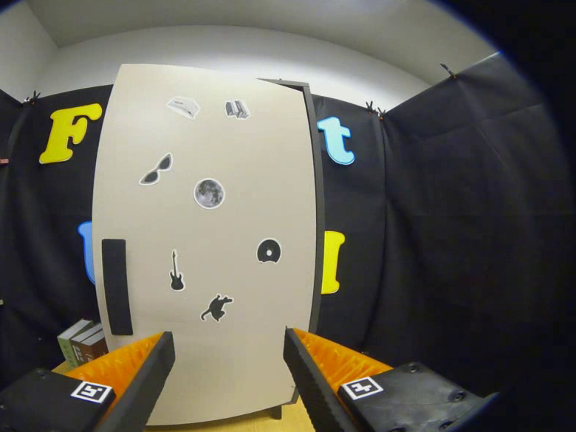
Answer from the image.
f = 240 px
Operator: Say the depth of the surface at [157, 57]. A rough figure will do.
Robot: 0.70 m
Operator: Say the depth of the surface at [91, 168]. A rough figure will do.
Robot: 0.54 m
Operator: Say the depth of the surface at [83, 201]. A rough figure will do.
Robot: 0.52 m
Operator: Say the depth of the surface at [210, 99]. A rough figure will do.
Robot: 0.33 m
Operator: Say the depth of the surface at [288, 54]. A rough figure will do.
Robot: 1.05 m
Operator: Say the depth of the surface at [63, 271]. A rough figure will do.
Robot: 0.46 m
